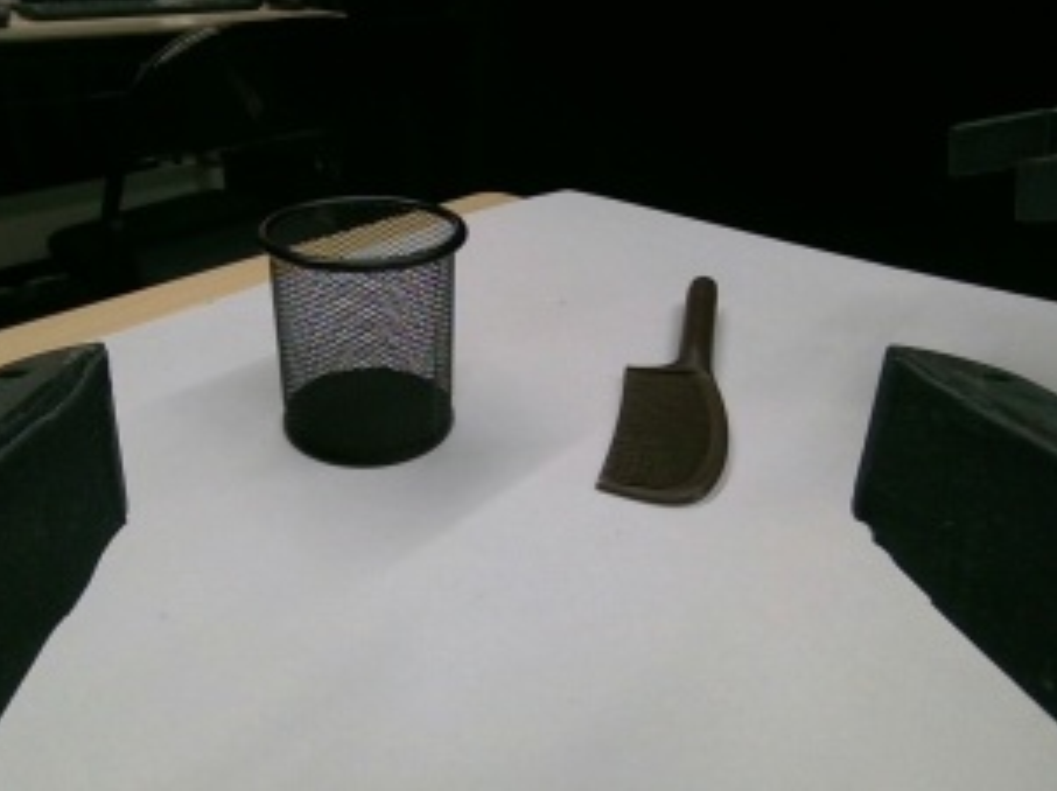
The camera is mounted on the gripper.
(1) Ignore everything else; how wide is the cup located at (358,323)?
Solution: ~7.6cm
(2) Of the comb located at (670,425) and the cup located at (358,323), which lies nearer to the camera?
Solution: the cup
(3) Along its longest axis, how long is the cup located at (358,323)?
Solution: ~12.7cm
